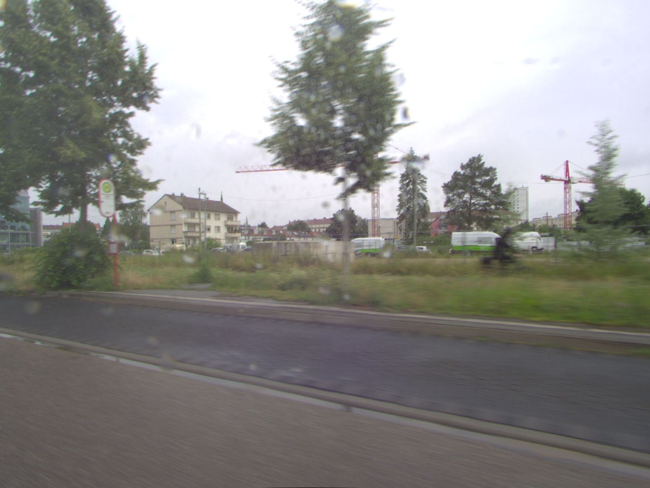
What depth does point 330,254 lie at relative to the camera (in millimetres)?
26335

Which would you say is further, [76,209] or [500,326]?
[76,209]

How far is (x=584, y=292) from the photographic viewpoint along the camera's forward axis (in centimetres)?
940

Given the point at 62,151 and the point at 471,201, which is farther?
the point at 471,201

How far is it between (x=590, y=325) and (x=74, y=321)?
9842 millimetres

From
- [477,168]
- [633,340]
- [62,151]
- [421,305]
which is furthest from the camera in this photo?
[477,168]

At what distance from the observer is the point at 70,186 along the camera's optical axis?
14.9 m

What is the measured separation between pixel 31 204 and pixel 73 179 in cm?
345

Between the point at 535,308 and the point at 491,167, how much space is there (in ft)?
232

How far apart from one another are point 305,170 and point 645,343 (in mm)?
6325

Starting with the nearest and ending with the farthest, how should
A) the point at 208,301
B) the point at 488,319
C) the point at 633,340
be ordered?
the point at 633,340
the point at 488,319
the point at 208,301

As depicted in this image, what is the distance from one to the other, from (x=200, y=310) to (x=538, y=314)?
23.0 ft

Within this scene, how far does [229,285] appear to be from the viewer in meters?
12.9

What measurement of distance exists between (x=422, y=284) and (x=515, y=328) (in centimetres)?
525

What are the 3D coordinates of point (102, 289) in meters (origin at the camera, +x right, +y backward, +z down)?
(-7.22, -12.58, 1.42)

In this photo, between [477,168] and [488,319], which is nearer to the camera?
[488,319]

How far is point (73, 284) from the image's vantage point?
13151 millimetres

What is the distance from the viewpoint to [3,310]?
381 inches

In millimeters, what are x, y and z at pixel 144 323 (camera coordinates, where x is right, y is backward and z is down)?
(-3707, -8018, 1561)

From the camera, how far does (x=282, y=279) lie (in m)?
13.1

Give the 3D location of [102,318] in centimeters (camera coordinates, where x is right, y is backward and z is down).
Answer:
(-491, -858, 157)

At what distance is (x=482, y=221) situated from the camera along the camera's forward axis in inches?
2872

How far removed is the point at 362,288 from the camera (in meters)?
9.27
